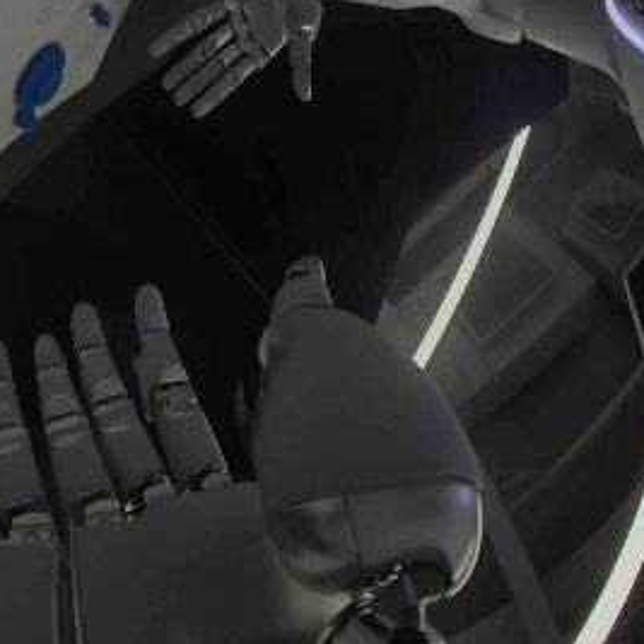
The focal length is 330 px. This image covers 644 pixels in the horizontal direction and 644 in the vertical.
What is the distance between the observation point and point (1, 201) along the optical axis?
0.921ft

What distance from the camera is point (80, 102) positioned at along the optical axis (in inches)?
13.63

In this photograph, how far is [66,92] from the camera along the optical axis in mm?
279

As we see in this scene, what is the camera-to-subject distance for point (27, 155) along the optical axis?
285mm

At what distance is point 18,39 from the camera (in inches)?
5.14

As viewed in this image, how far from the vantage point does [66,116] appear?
0.33 meters

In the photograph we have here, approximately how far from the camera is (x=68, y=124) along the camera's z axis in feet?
1.17
